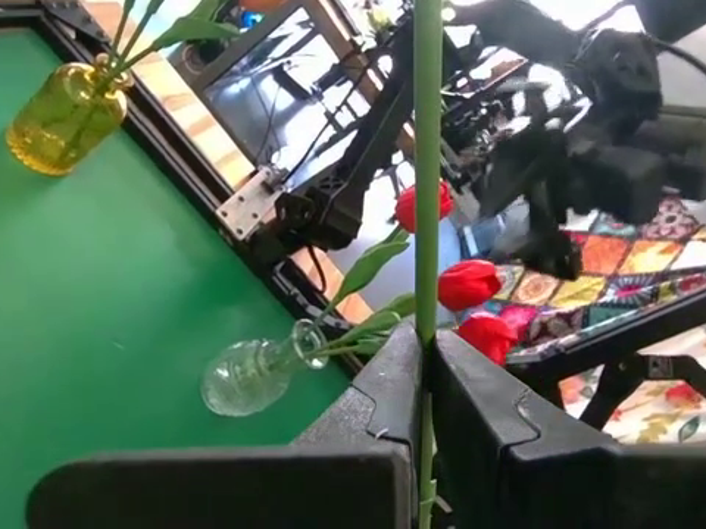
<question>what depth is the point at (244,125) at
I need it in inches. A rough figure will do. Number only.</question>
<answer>86</answer>
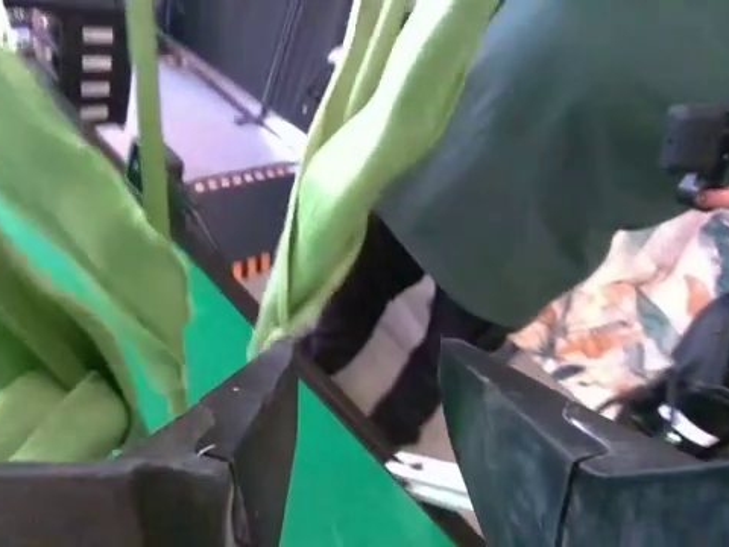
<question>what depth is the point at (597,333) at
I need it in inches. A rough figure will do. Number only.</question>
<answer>71</answer>
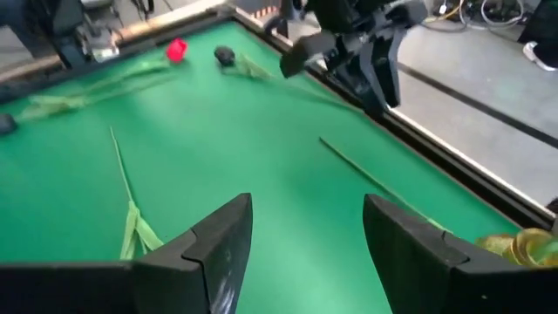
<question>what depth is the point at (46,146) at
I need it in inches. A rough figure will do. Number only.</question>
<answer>19</answer>
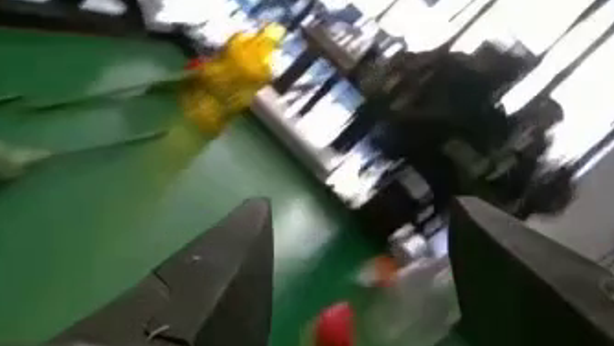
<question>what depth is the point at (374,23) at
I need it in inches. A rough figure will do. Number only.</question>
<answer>165</answer>
